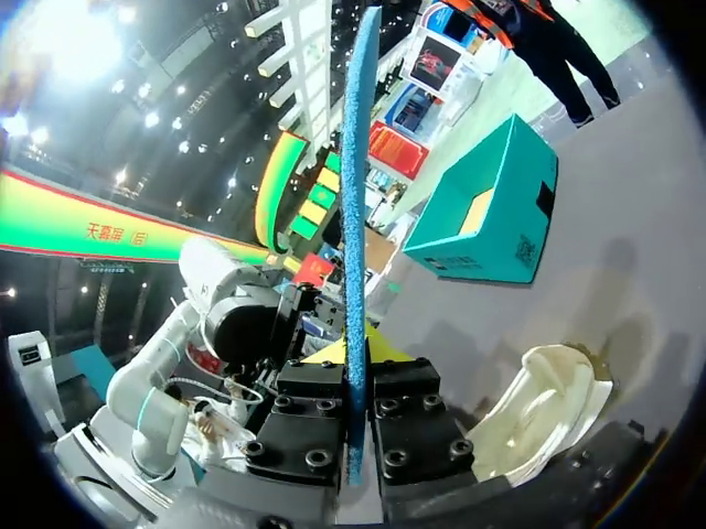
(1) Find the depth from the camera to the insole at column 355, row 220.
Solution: 0.071 m
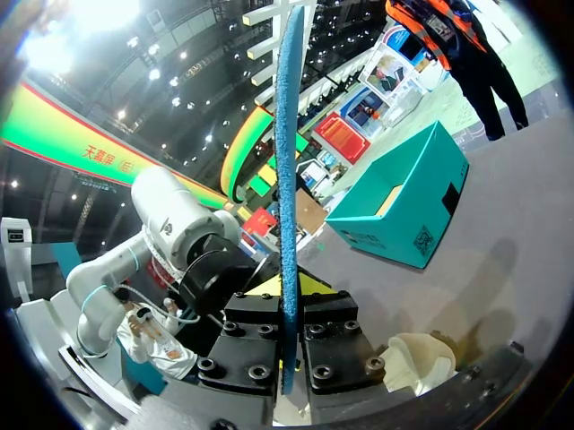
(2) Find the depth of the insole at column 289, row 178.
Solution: 0.071 m
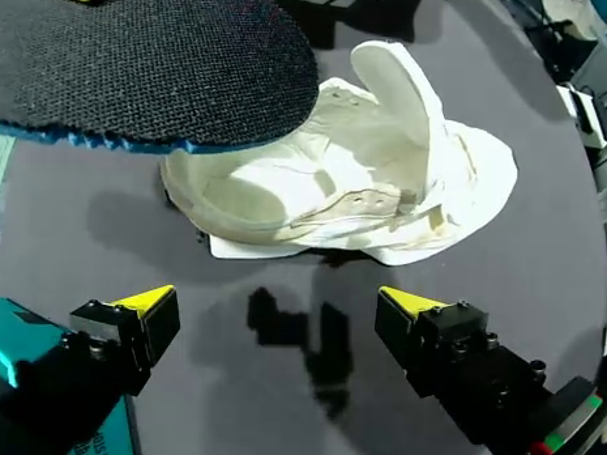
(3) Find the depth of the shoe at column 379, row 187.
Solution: 0.137 m
